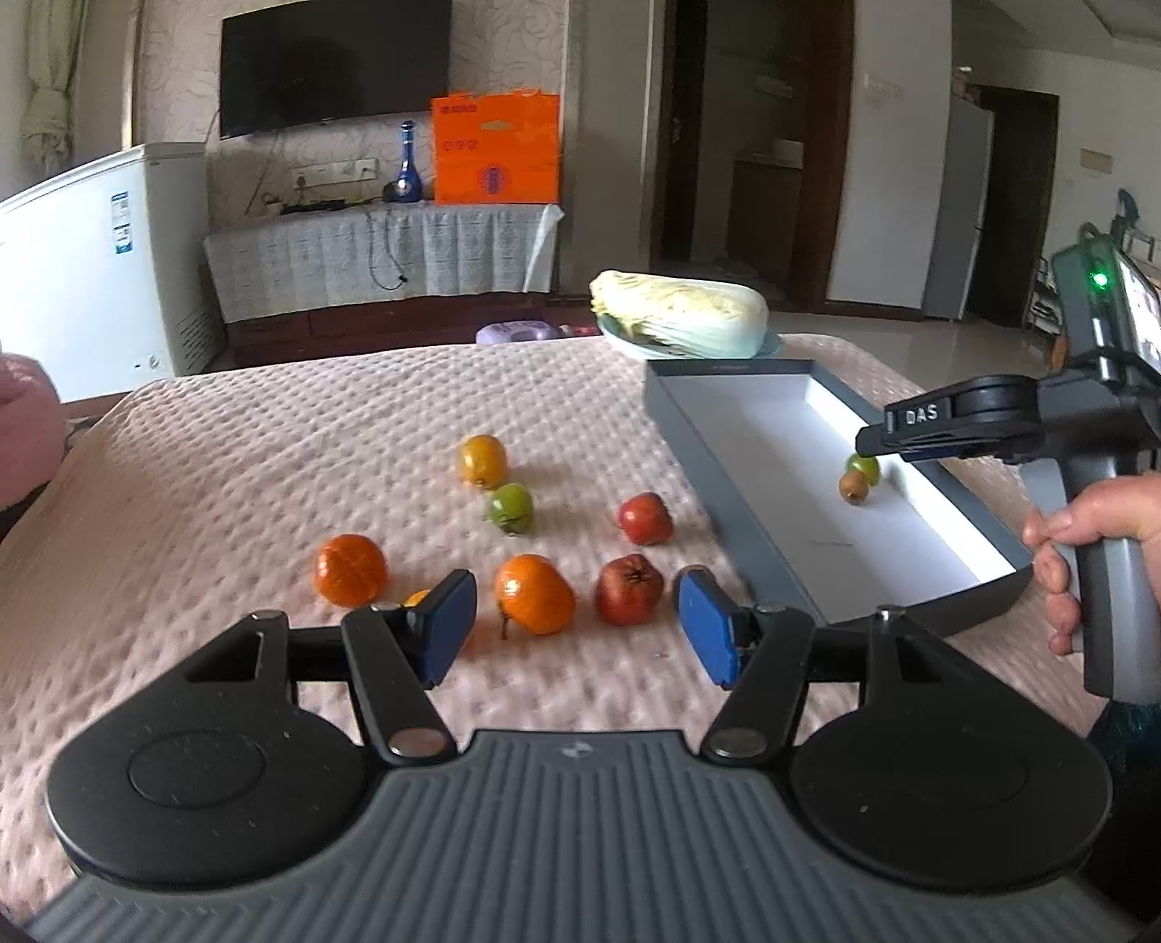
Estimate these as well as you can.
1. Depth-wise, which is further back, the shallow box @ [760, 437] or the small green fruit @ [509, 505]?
the shallow box
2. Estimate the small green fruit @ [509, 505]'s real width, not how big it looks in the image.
27 mm
